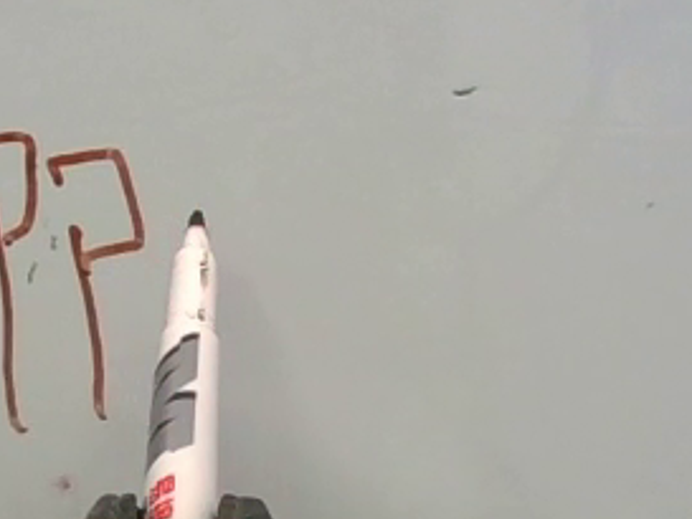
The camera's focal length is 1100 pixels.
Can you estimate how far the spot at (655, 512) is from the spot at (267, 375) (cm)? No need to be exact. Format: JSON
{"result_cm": 9}
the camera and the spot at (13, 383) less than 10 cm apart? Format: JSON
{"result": false}
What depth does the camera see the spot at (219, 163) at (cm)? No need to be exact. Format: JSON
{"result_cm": 22}
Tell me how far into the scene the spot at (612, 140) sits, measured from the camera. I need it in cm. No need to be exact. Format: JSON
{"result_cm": 22}
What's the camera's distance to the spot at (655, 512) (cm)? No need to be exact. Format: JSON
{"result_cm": 24}
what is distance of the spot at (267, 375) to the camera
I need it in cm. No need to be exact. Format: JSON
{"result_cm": 23}
